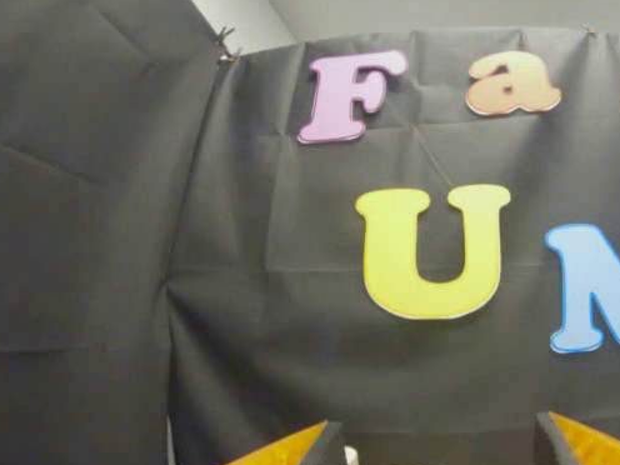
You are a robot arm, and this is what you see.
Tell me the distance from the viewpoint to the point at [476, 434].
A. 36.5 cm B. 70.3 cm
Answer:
B
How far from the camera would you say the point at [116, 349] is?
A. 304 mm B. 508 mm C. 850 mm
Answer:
C
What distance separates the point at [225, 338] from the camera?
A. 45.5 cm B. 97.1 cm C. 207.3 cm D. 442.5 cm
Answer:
B
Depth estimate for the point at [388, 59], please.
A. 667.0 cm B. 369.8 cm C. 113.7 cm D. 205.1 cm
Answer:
C
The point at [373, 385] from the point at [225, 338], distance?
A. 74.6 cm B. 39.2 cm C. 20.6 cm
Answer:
B
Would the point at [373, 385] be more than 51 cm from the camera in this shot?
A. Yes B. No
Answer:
A
